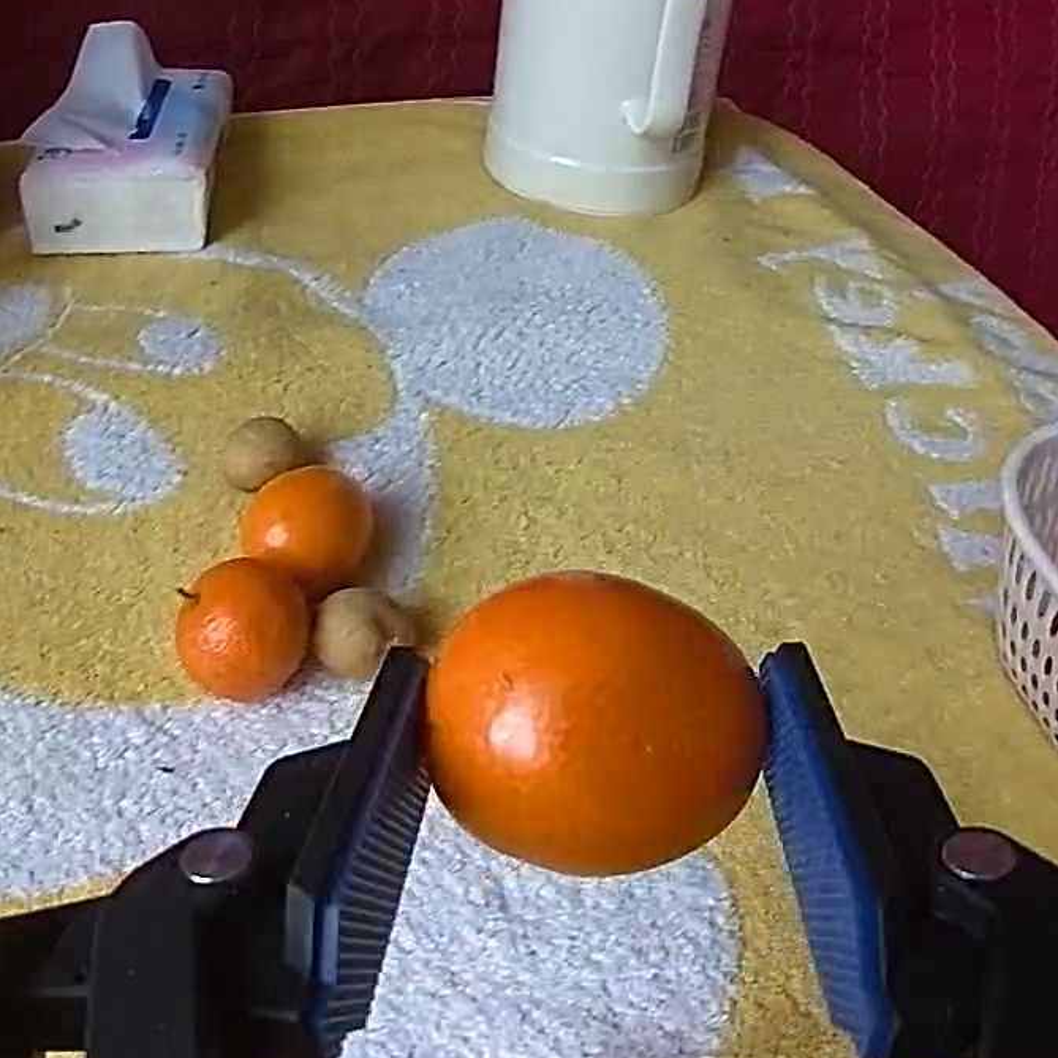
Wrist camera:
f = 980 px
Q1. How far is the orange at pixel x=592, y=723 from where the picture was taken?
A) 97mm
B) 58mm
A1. A

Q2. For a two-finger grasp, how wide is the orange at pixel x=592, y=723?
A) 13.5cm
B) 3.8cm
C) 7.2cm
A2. B

